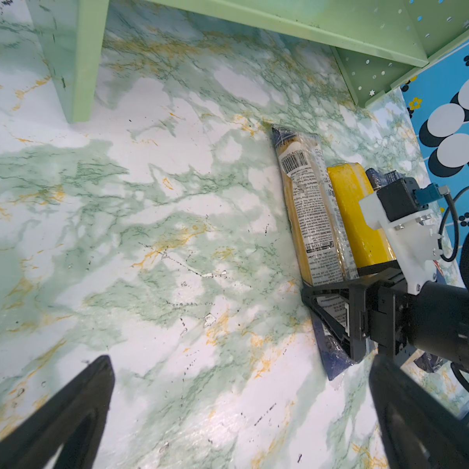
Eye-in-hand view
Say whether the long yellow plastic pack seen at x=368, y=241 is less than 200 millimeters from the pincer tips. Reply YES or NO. NO
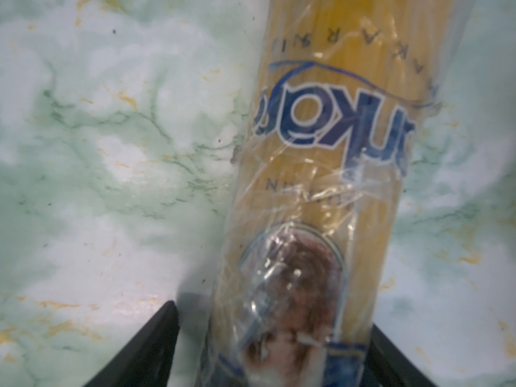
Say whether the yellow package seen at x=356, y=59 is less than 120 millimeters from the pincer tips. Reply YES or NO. YES
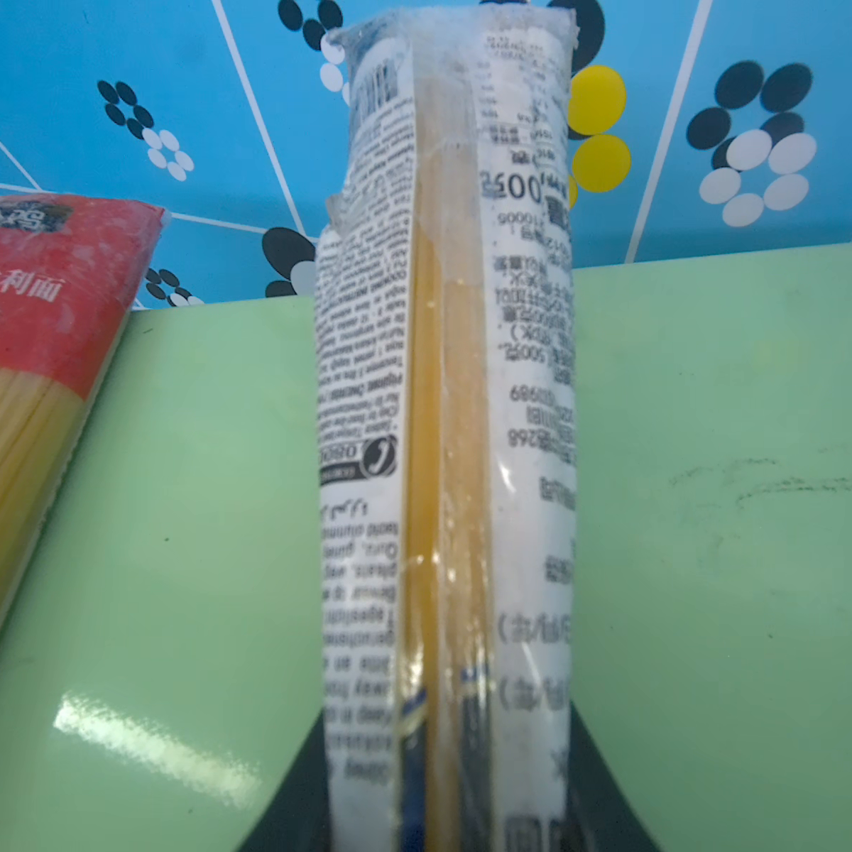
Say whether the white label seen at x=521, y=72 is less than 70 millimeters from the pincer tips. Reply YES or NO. NO
